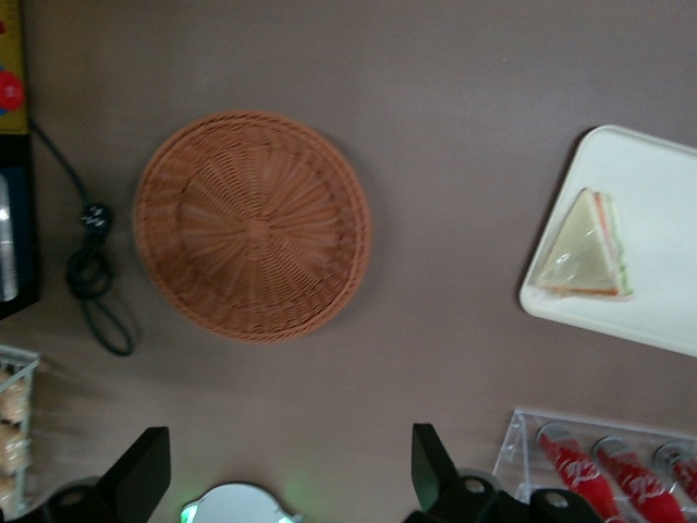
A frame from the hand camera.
- Depth-wise, how much farther is point (151, 384) than point (158, 120) (inches)? Round it.
- Subtracting the depth of point (158, 120) from that of point (151, 384) gives 4 inches.
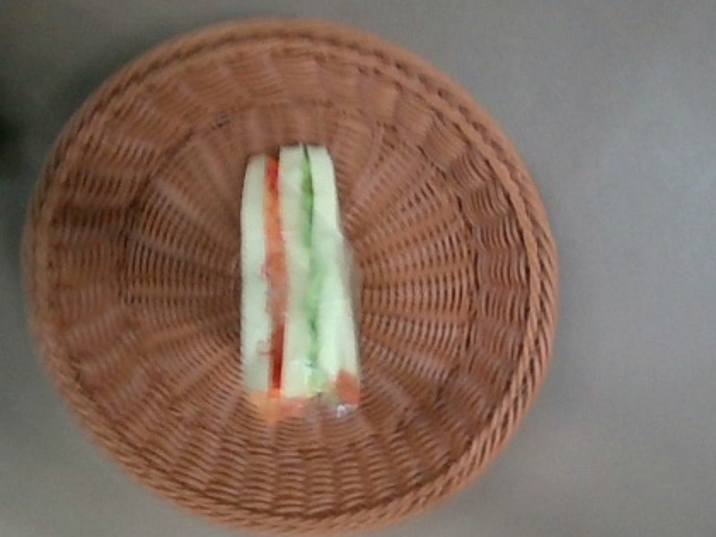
- Depth-wise, how much farther is point (121, 266) than point (336, 336) (inches)? Round it.
- Subtracting the depth of point (336, 336) from that of point (121, 266) gives 4 inches.
